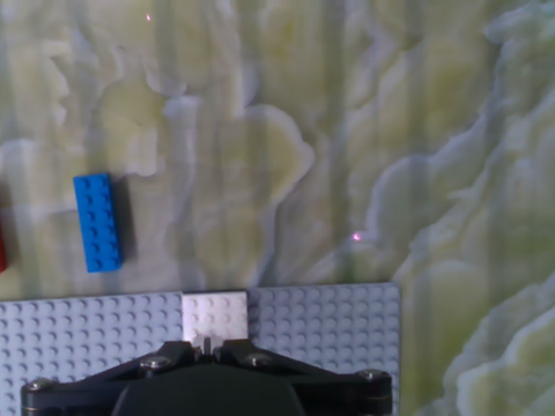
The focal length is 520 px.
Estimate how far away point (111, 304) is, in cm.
26.6
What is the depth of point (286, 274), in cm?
27.0
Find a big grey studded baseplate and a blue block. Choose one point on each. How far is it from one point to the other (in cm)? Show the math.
Big grey studded baseplate: pixel (327, 325), depth ≈ 27.1 cm
Blue block: pixel (100, 231), depth ≈ 25.3 cm
Difference across the image ≈ 12.4 cm
Depth difference = 27.1 - 25.3 = 1.8 cm
Distance = √(difference across the image² + depth difference²) = √(12.4² + 1.8²) = 12.5 cm
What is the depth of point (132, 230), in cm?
26.4
